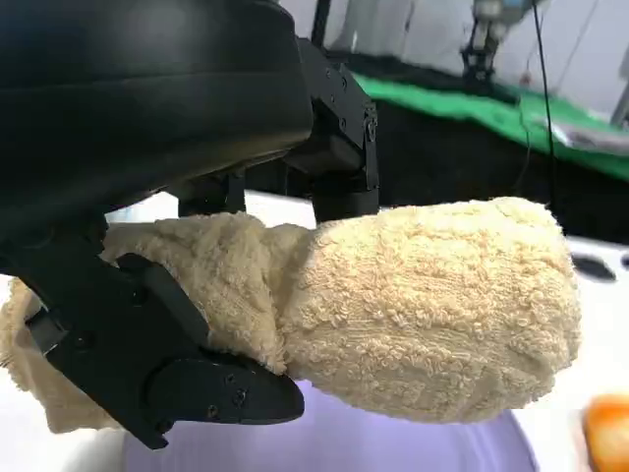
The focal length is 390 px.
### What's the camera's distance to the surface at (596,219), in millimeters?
719

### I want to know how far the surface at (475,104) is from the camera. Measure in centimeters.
81.4

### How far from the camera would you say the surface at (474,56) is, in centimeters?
108.7

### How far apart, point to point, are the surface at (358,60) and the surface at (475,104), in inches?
16.1

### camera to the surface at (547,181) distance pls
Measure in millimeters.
711

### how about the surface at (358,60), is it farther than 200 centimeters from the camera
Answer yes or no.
no

